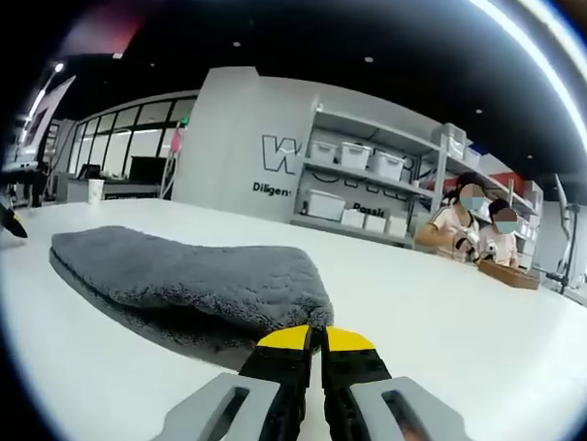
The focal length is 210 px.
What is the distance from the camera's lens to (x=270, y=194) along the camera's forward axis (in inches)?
102.46

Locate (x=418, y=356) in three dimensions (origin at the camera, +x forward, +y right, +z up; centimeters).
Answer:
(13.6, 11.7, -12.9)

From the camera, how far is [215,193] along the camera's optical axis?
2561mm

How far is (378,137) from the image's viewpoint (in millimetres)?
2189

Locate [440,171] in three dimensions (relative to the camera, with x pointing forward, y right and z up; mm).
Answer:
(1805, 1599, 576)

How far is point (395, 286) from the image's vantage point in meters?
0.34

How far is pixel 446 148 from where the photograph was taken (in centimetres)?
183.9

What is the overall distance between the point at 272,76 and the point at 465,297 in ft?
10.46

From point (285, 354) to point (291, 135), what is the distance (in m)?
2.71

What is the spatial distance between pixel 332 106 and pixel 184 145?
2.07 meters

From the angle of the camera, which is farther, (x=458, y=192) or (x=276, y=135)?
(x=276, y=135)

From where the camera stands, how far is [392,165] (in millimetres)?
1869

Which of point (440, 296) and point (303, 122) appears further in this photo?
point (303, 122)

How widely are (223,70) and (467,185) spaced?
3.25 m

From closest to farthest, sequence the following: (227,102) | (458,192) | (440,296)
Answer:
(440,296) → (458,192) → (227,102)

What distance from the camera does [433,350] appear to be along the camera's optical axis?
0.14 meters

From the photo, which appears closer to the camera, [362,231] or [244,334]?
[244,334]

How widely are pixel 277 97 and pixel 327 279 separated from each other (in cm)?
279.2

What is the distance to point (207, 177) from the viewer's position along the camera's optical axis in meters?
2.52

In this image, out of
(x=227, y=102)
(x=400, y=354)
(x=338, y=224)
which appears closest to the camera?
(x=400, y=354)

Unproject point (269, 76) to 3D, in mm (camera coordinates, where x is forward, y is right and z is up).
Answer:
(2430, -395, 2093)

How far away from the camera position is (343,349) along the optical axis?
0.08 m

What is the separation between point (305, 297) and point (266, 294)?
0.084 ft
